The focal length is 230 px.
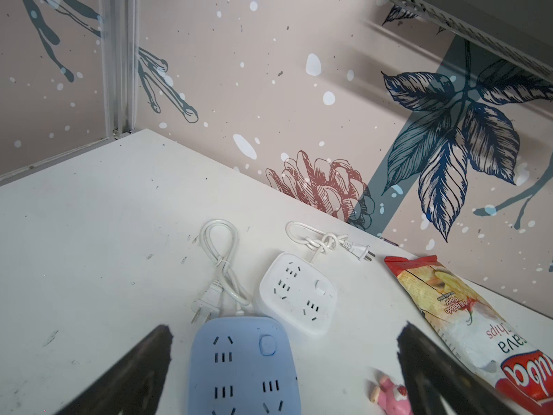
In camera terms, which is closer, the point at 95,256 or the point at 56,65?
the point at 95,256

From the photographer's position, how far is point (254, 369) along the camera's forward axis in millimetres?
218

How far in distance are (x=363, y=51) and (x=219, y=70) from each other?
0.268m

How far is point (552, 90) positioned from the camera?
368mm

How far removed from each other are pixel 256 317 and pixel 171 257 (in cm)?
13.5

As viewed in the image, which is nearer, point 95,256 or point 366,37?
point 95,256

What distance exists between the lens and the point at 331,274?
0.385m

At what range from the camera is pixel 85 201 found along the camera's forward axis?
326 millimetres

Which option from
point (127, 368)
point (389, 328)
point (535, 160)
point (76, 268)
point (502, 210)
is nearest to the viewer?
point (127, 368)

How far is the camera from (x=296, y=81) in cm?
43.6

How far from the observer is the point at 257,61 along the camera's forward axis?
43.3 centimetres

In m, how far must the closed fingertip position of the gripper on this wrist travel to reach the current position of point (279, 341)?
0.171

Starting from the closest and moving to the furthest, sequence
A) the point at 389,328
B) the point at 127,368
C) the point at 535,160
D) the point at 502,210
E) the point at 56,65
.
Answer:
the point at 127,368
the point at 389,328
the point at 56,65
the point at 535,160
the point at 502,210

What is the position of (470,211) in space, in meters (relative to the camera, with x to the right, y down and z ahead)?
(0.419, 0.009, 0.489)

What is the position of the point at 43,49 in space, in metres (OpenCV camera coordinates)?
(-0.345, -0.219, 0.351)

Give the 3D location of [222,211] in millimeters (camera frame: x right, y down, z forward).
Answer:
(-93, 7, 405)

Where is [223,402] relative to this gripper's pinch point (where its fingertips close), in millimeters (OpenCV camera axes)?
(-44, 99, 98)

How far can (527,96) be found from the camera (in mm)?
377

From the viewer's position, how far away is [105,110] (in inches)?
19.41

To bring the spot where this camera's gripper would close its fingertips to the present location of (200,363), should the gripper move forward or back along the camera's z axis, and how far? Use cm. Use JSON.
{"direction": "forward", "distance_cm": 11.3}

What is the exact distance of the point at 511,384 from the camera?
0.287 meters

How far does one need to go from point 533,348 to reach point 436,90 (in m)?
0.397

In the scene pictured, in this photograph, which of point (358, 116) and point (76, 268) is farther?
point (358, 116)

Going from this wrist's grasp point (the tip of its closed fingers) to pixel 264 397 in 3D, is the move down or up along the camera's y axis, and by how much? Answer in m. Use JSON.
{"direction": "down", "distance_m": 0.104}

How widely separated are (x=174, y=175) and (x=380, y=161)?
1.336 feet

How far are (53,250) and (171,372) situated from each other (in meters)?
0.185

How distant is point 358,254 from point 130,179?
0.415m
